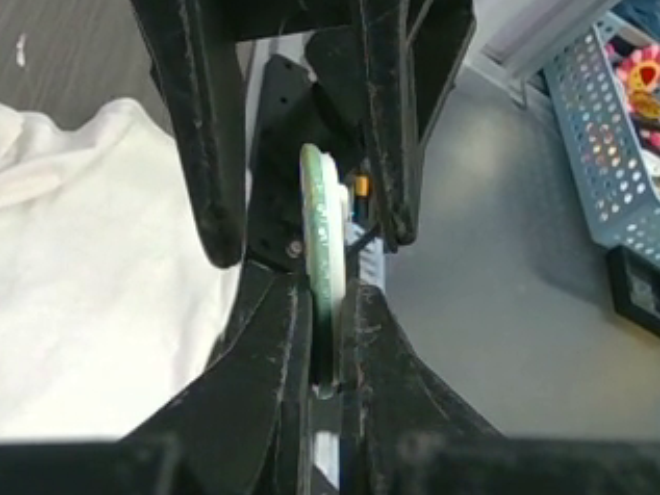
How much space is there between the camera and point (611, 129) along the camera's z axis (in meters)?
0.870

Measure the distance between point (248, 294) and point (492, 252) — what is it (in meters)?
0.263

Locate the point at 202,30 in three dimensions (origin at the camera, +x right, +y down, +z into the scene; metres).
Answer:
(-0.025, -0.043, 0.176)

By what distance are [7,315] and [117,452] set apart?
0.452m

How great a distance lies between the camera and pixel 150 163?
0.569 meters

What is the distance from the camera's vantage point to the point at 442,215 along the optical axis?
0.735 metres

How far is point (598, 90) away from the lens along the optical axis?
2.963 feet

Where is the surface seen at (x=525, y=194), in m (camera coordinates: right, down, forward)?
(0.181, -0.050, 0.831)

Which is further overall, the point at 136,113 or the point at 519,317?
the point at 519,317

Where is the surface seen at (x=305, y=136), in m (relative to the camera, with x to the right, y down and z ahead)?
(-0.017, -0.076, 0.608)

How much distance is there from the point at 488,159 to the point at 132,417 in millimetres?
462

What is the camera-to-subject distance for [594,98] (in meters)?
0.902

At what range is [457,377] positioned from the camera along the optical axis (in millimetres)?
643

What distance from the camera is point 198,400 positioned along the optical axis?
0.093 metres

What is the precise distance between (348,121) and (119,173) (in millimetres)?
151

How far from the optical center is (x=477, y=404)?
0.639 m

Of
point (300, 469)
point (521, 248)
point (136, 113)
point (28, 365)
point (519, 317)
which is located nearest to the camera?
point (300, 469)

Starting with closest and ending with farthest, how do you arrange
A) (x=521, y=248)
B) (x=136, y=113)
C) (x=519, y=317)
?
1. (x=136, y=113)
2. (x=519, y=317)
3. (x=521, y=248)

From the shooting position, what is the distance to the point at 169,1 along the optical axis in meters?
0.170

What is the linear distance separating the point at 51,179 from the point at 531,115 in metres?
0.563

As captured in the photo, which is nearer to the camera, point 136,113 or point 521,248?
point 136,113

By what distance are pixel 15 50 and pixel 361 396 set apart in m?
0.523

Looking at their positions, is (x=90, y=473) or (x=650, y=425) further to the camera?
(x=650, y=425)
